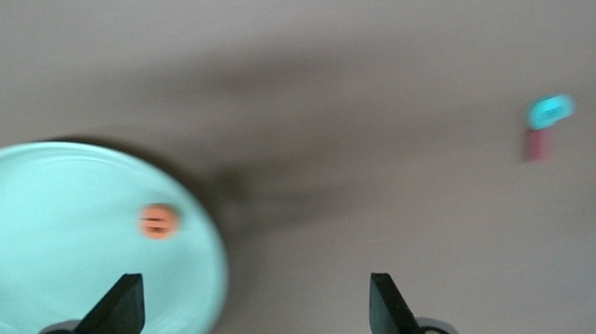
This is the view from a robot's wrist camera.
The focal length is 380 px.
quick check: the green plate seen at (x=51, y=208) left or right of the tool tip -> left
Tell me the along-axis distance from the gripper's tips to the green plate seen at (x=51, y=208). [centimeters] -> 9.9
